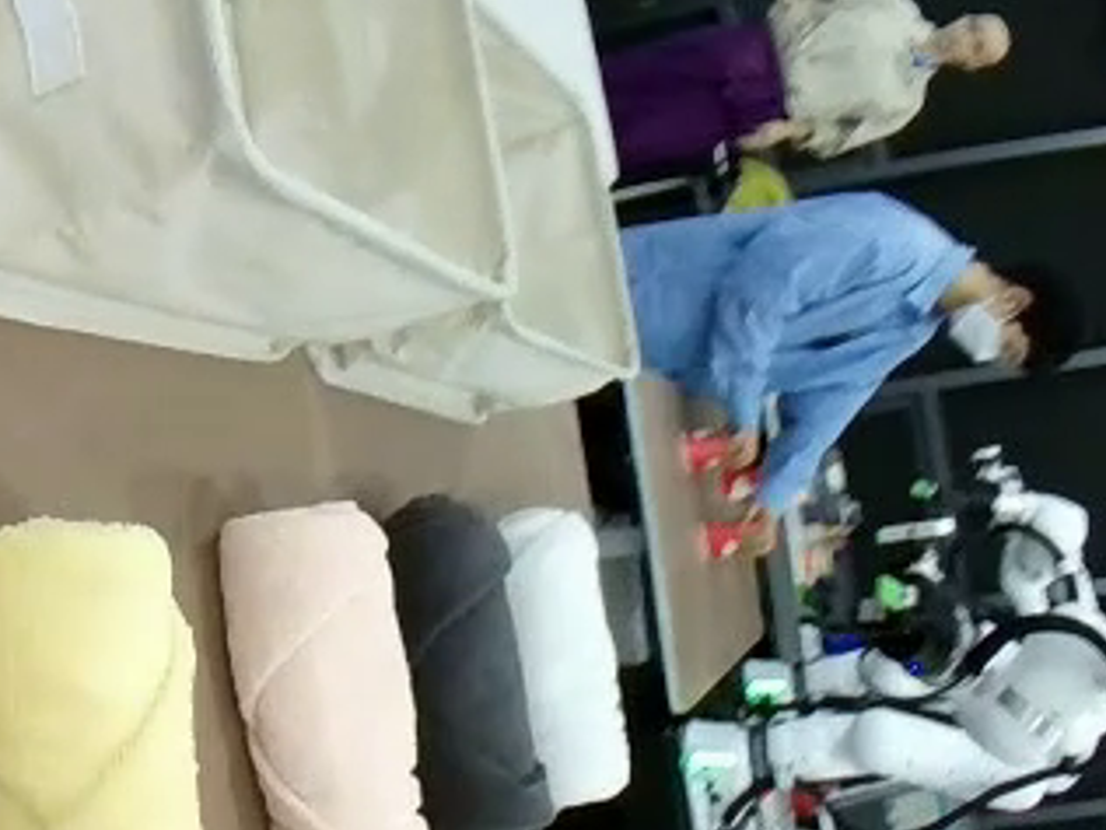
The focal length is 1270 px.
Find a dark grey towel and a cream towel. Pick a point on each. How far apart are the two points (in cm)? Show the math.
Dark grey towel: pixel (488, 803), depth ≈ 69.6 cm
Cream towel: pixel (323, 688), depth ≈ 54.2 cm
Gap in the image plane ≈ 11.3 cm
Depth gap = 69.6 - 54.2 = 15.4 cm
Straight-line distance = √(gap in the image plane² + depth gap²) = √(11.3² + 15.4²) = 19.1 cm
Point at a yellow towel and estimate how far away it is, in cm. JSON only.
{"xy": [68, 635], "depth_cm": 37.4}
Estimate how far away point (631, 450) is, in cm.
207.9
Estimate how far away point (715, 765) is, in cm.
214.1
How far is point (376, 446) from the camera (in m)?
0.754
